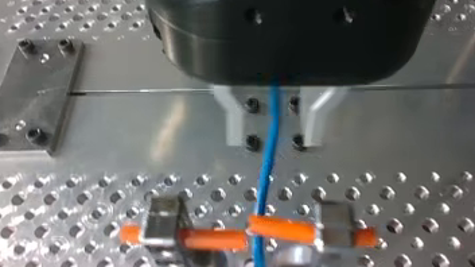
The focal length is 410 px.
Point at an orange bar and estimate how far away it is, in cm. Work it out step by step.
Position in the image: (295, 231)
Endpoints: (249, 223), (314, 234)
Size in the image = √((314 - 249)² + (234 - 223)²) = 66 px
Real size ≈ 1.1 cm
Depth = focal length × real size / size in the image = 410 × 1.1 / 66 = 6.8 cm
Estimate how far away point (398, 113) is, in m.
0.276
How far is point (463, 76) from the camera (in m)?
0.293
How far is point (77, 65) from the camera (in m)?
0.306
